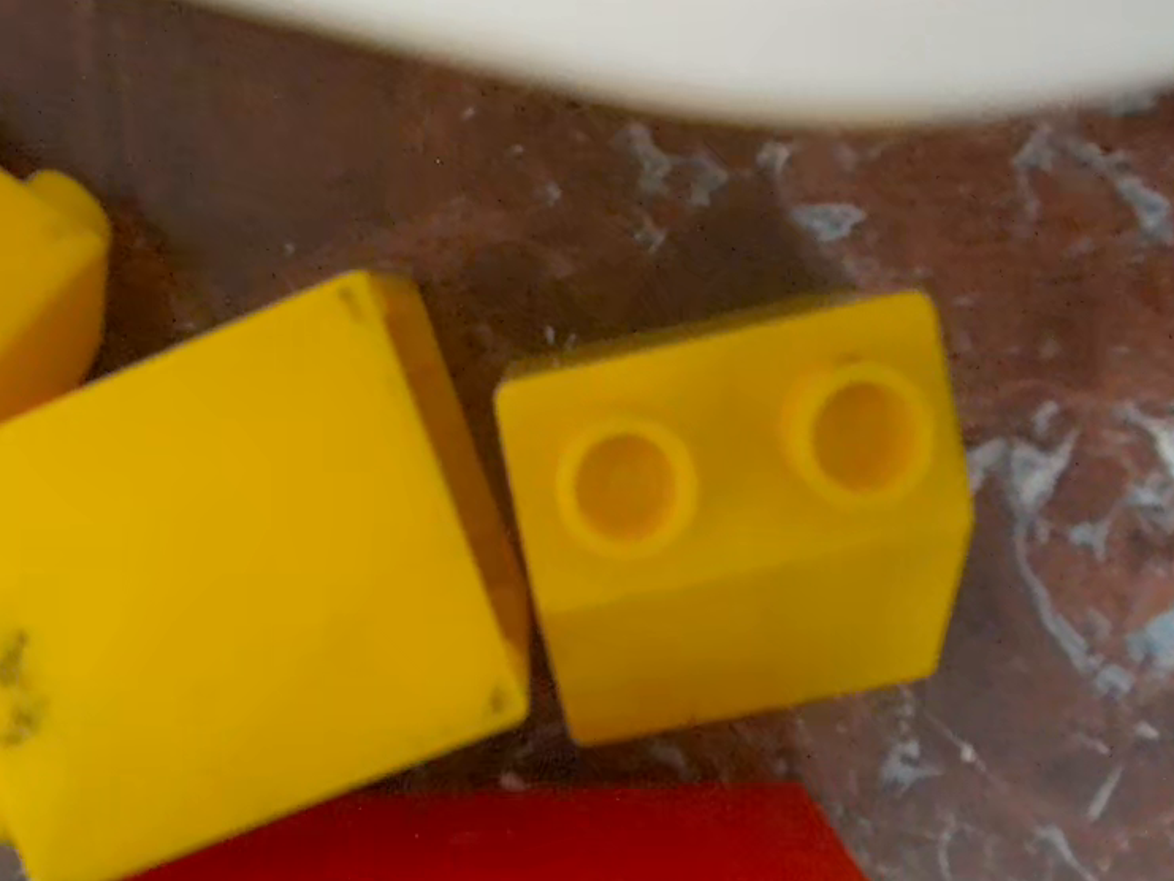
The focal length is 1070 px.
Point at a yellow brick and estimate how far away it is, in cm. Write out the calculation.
Location: (734, 466)
Opposite edges: (526, 561), (962, 469)
Span in pixels = sqrt((962 - 526)^2 + (561 - 469)^2) = 446 px
True span ≈ 3.1 cm
Distance = focal length * true span / span in pixels = 1070 * 3.1 / 446 = 7.4 cm
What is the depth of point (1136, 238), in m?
0.101
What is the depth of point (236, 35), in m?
0.104
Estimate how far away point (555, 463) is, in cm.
7.6
